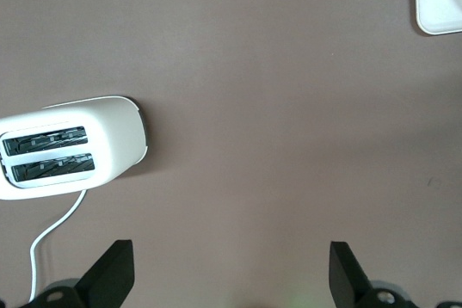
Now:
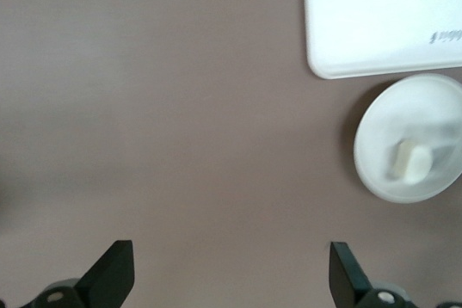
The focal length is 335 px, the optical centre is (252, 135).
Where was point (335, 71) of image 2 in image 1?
[439, 29]
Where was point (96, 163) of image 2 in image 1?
[246, 111]
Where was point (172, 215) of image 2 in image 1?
[303, 154]
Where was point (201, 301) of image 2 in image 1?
[324, 231]
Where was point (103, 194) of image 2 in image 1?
[250, 136]
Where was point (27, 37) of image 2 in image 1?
[201, 14]
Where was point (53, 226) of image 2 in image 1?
[210, 163]
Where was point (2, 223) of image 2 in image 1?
[173, 160]
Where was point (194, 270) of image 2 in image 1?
[319, 202]
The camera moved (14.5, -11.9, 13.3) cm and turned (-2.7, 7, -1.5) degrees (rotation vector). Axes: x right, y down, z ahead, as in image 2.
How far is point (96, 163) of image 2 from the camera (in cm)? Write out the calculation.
Same point in image 1: (246, 111)
Lens distortion: small
Corrected for the turn = (246, 111) rotated by (2.7, -7, 1.5) degrees = (205, 94)
Disparity in x = 205 - 96 = 109 px
Pixels from centre = 205 - 252 = -47 px
Depth = (focal length · move right - pixels from centre · move ahead) / disparity = (335 · 14.5 - (-47) · 13.3) / 109 = (4857.5 - (-625.1)) / 109 = 5482.6 / 109 = 50.3 cm
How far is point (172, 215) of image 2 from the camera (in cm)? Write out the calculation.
Same point in image 1: (303, 154)
Lens distortion: small
Corrected for the turn = (303, 154) rotated by (2.7, -7, 1.5) degrees = (261, 139)
Disparity in x = 261 - 172 = 89 px
Pixels from centre = 261 - 252 = 9 px
Depth = (focal length · move right - pixels from centre · move ahead) / disparity = (335 · 14.5 - 9 · 13.3) / 89 = (4857.5 - 119.7) / 89 = 4737.8 / 89 = 53.2 cm
